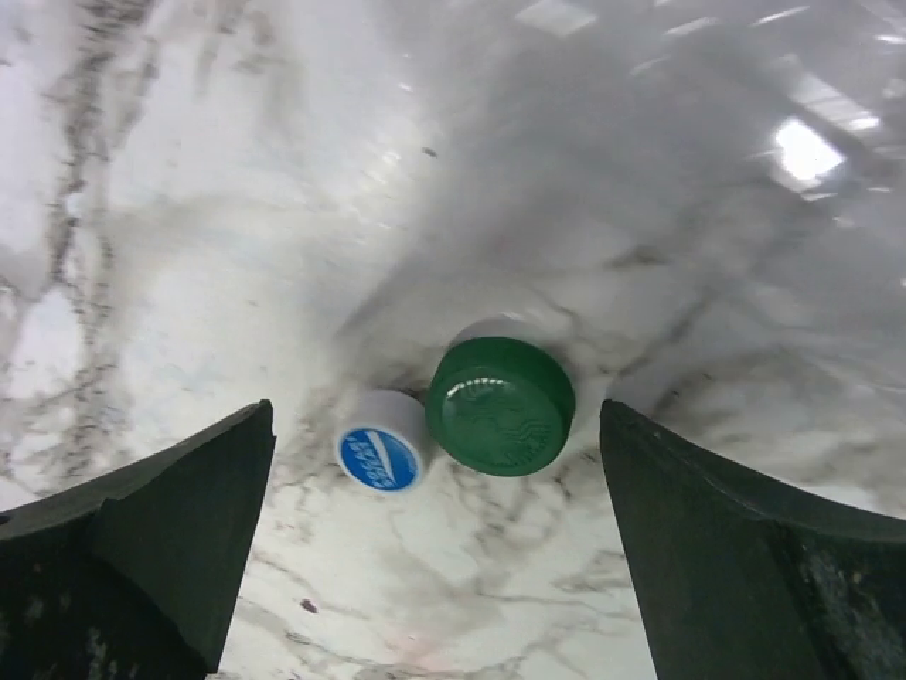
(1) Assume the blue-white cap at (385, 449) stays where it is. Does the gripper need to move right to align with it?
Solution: Nope
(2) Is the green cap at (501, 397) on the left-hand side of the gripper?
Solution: Nope
